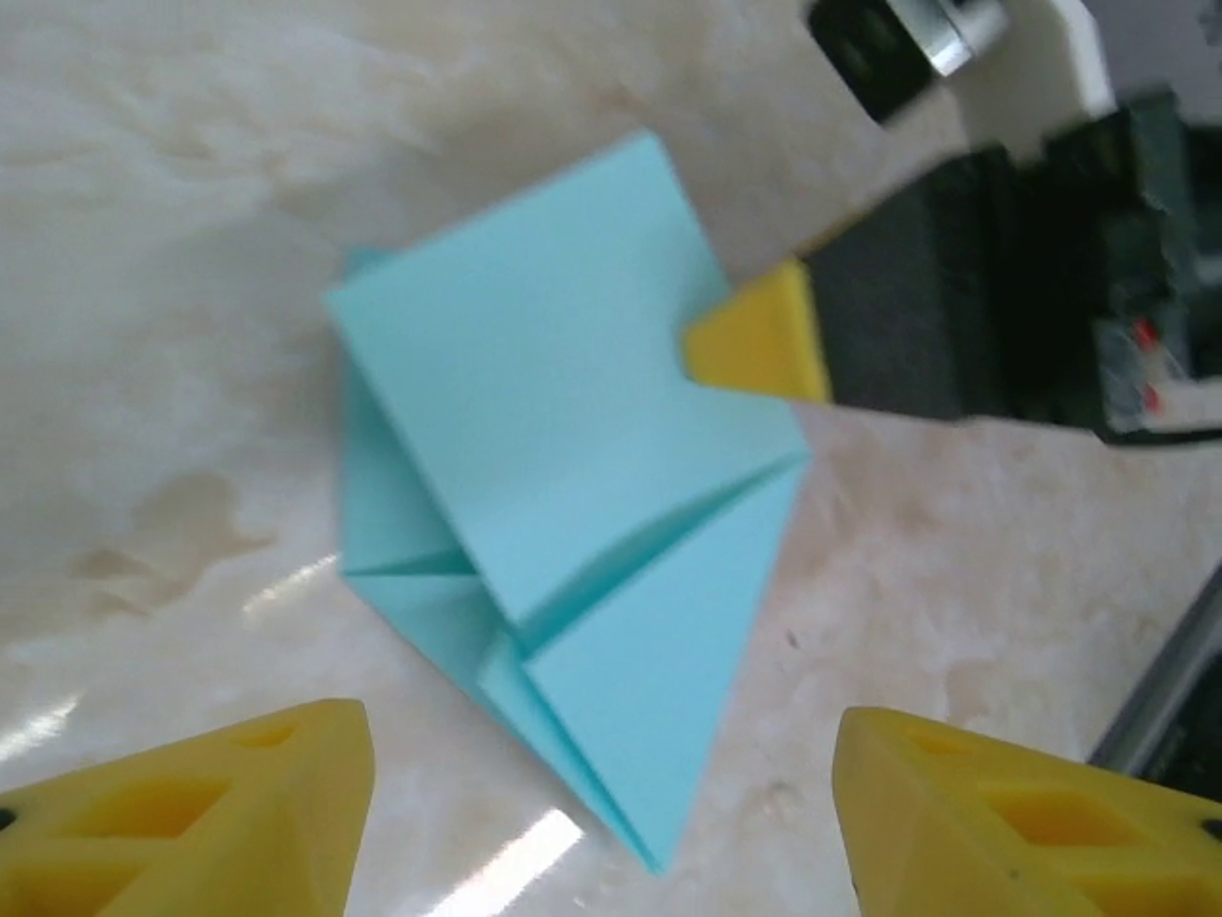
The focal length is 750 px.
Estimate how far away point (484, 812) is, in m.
0.218
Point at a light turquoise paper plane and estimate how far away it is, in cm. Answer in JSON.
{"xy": [566, 511], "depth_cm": 18.4}
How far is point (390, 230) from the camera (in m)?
0.233
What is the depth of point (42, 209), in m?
0.189
